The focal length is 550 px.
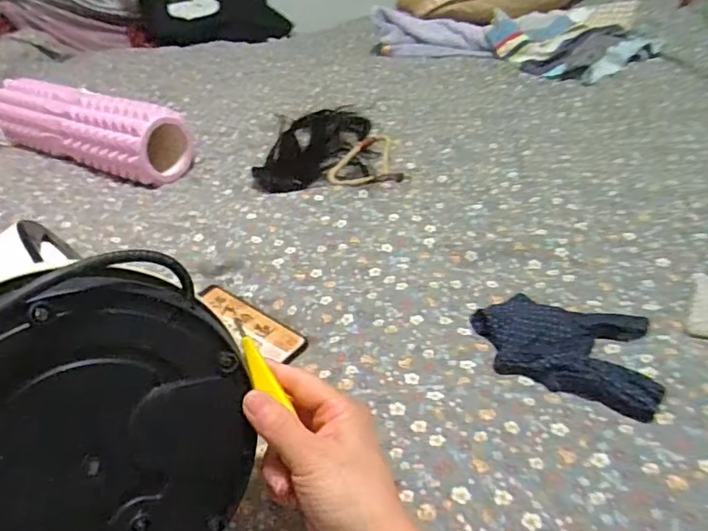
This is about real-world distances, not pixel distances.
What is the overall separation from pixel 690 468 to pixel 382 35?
115.2 cm

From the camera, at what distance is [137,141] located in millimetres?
857

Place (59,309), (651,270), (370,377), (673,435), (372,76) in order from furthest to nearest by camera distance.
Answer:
(372,76) > (651,270) > (370,377) > (673,435) > (59,309)

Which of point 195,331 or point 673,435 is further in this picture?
point 673,435

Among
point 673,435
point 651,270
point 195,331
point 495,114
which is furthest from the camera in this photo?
point 495,114

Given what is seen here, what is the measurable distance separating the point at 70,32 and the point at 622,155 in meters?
2.153

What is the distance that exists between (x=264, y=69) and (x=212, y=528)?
1180 millimetres

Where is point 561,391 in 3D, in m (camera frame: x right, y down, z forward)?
(0.172, 0.104, 0.452)

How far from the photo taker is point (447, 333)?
51.4cm

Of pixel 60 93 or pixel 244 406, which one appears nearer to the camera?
pixel 244 406

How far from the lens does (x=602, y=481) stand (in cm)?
38.8

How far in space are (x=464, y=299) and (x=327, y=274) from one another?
0.154m

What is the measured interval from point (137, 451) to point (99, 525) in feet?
0.136

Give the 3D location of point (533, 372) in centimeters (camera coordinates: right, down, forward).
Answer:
(15.3, 9.1, 46.4)

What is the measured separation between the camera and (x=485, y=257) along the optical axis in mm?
614

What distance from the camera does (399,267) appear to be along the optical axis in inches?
23.70

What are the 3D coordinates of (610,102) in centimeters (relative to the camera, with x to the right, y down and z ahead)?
(41.2, -26.2, 87.7)

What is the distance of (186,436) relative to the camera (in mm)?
319

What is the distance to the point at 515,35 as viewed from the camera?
44.89 inches

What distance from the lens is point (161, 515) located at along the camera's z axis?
0.313 m

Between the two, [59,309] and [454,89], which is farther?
[454,89]

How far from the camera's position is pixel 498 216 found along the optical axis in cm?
66.7

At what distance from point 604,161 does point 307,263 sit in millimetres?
435
